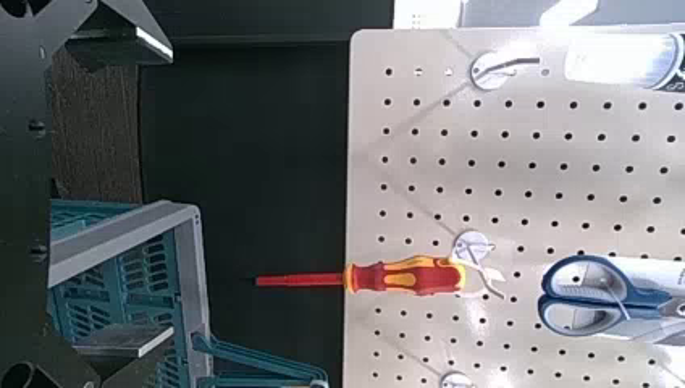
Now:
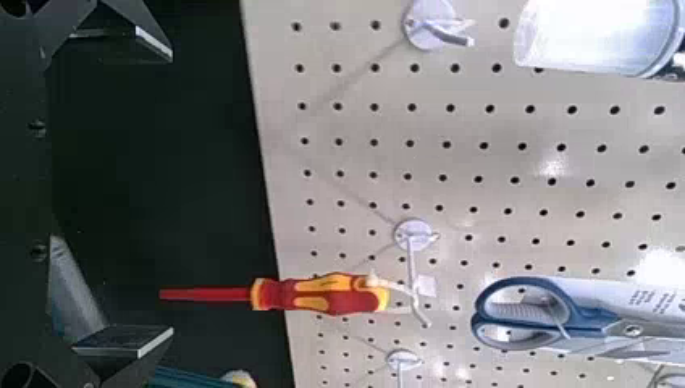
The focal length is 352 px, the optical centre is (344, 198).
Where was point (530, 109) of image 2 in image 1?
[568, 136]
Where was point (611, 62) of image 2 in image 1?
[638, 75]
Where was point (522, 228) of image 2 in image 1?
[568, 240]
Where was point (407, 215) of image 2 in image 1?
[467, 227]
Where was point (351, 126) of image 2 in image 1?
[424, 148]
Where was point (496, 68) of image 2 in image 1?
[540, 105]
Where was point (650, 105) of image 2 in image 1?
[663, 135]
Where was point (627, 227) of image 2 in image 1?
[660, 240]
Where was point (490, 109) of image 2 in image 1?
[536, 135]
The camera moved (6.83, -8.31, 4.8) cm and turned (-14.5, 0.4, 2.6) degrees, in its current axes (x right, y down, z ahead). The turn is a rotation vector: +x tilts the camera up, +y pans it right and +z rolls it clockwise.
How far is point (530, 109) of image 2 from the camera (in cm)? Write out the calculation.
Same point in image 1: (568, 136)
Lens distortion: small
Corrected for the turn = (568, 136) rotated by (14.5, -0.4, -2.6) degrees = (578, 27)
Shift in y = 27 - 109 = -82 px
Pixels from centre = 27 - 198 = -171 px
Depth = (focal length * move down - pixels from centre * move ahead) / shift = (352 * (-8.31) - (-171) * 4.8) / (-82) = (-2925.12 - (-820.8)) / (-82) = -2104.32 / (-82) = 25.7 cm
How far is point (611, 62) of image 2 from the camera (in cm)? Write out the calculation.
Same point in image 1: (638, 75)
Lens distortion: small
Corrected for the turn = (638, 75) rotated by (14.5, -0.4, -2.6) degrees = (666, -52)
Shift in y = -52 - 62 = -114 px
Pixels from centre = -52 - 198 = -250 px
Depth = (focal length * move down - pixels from centre * move ahead) / shift = (352 * (-8.31) - (-250) * 4.8) / (-114) = (-2925.12 - (-1200)) / (-114) = -1725.12 / (-114) = 15.1 cm
